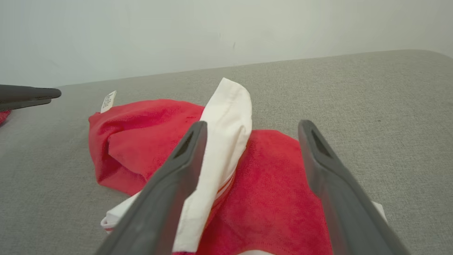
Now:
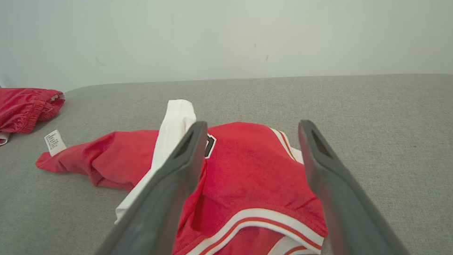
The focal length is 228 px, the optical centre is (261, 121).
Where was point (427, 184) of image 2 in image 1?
[392, 157]
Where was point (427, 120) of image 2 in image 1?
[391, 94]
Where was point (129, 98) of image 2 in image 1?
[83, 97]
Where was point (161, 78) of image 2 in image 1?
[123, 75]
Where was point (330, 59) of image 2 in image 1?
[298, 43]
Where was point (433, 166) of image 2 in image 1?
[398, 138]
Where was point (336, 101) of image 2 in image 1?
[301, 83]
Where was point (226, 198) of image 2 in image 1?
hidden
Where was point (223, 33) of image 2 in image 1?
[183, 22]
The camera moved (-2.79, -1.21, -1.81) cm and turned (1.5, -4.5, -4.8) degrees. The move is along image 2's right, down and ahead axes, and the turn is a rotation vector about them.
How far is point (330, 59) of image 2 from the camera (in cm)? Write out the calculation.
Same point in image 1: (298, 43)
Lens distortion: small
With the camera's turn undone = (298, 43) rotated by (-1.5, 4.5, 4.8) degrees = (322, 52)
Disparity in x = 322 - 330 = -8 px, too small to triangulate
Estimated depth ~ 62.1 cm
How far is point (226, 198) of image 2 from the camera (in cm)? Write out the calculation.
Same point in image 1: hidden, so can't triangulate
Estimated depth ~ 22.4 cm
